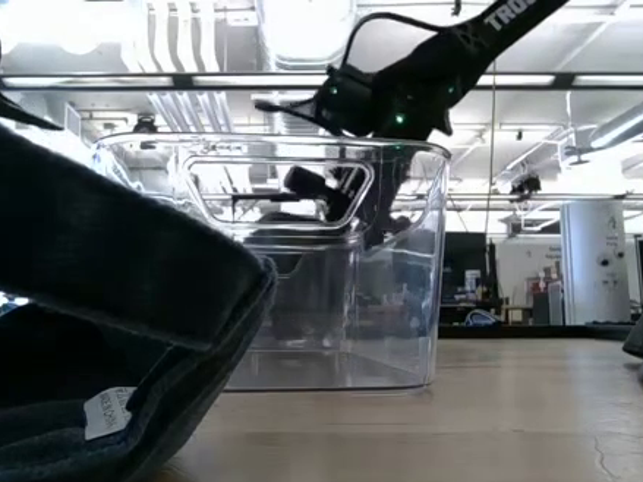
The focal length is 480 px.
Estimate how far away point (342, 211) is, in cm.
54.4
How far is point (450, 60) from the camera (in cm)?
49.1
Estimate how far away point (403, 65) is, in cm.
49.8
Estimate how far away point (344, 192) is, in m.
0.551
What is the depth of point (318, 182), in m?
0.527
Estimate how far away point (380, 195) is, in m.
0.532
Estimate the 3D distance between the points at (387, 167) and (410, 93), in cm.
11.7
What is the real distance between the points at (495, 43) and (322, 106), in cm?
19.0
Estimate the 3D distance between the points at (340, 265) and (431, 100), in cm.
21.1
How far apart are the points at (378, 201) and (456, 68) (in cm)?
15.5
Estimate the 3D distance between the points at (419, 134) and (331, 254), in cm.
16.6
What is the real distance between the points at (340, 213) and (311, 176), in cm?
5.4
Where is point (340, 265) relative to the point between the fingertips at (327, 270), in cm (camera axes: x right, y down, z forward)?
1.5, -0.5, -1.3
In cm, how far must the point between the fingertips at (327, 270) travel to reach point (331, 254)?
3.0
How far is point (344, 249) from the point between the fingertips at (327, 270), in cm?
3.4
